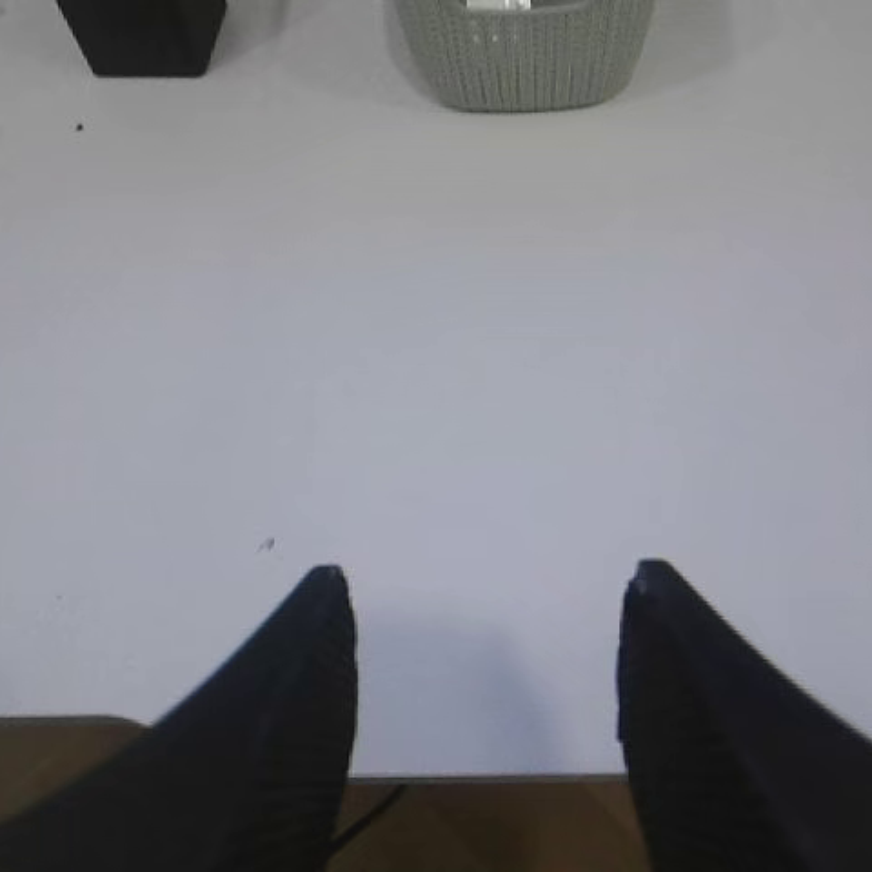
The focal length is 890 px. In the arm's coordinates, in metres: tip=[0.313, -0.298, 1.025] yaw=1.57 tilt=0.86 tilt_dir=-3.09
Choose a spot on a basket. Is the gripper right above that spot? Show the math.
Basket: at (522, 46)
Where the gripper would land: (512, 739)
Error right in the image ≈ 0.014 m
Error up in the image ≈ 0.346 m
Image right, in the arm's axes = (cos(yaw), sin(yaw)) = (cos(1.57), sin(1.57)) = (0.001, 1.000)
Image up, in the arm's axes = (-sin(yaw), cos(yaw)) = (-1.000, 0.001)
Move = error right * image right + error up * image up = 0.014 * (0.001, 1.000) + 0.346 * (-1.000, 0.001) = (-0.346, 0.014) m
Goal = tip + move = (0.313, -0.298) + (-0.346, 0.014) = (-0.033, -0.284) m
Length of the move = sqrt((-0.346)^2 + 0.014^2) = 0.346 m
Lined up (within 0.02 m)? 0.346 >= 0.02, so no
